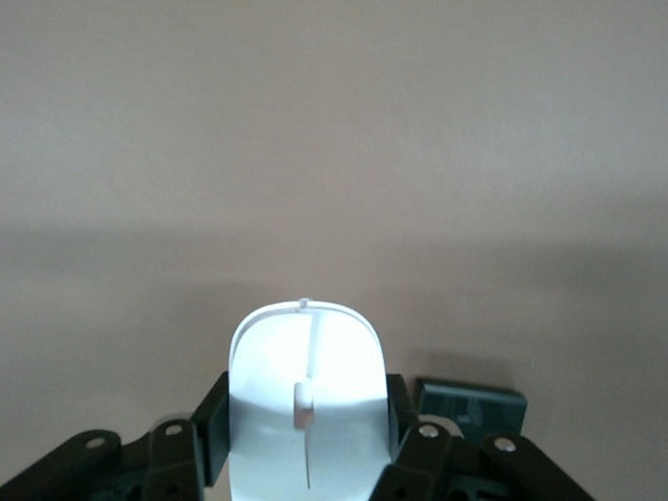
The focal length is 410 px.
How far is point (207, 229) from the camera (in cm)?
25.1
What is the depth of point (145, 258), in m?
0.25
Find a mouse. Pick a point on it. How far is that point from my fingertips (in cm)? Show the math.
Where the fingertips would meet: pixel (312, 408), depth ~ 16.4 cm
Mouse: pixel (309, 433), depth ~ 13.2 cm
Forward = object depth - fingertip depth = 13.2 - 16.4 = -3.2 cm
Right of the fingertips ~ 0.1 cm
Down from the fingertips ~ -0.4 cm
Total distance = sqrt(forward**2 + right**2 + down**2) = sqrt((-3.2)**2 + 0.1**2 + (-0.4)**2) = 3.2 cm
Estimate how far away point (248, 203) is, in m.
0.25
